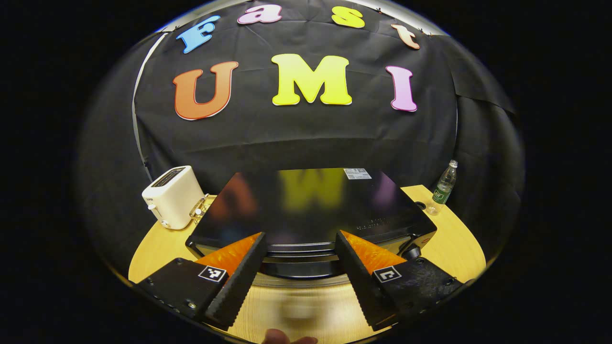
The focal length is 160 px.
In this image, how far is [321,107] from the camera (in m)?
0.520

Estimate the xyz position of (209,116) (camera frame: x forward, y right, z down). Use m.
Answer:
(0.466, -0.371, -0.259)

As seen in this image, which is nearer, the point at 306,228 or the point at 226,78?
the point at 306,228

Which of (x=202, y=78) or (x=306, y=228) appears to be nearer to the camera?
(x=306, y=228)

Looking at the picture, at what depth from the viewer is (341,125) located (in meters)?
0.551

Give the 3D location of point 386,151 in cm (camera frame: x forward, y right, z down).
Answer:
(59.2, 35.3, -12.2)

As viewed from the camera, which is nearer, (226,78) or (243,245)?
(243,245)

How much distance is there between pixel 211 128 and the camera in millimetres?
482

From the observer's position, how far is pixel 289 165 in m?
0.588

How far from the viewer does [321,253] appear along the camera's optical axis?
12.3cm

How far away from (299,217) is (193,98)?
0.654 metres

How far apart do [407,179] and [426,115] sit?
0.383 metres

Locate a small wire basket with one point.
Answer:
(201,211)

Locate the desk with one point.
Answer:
[444, 239]

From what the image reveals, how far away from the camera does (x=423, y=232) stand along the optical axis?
126 millimetres

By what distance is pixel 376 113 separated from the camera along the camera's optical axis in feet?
1.755

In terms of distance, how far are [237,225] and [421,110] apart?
31.97 inches

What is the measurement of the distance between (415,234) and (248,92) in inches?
25.34

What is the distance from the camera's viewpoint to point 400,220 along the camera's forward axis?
5.87 inches
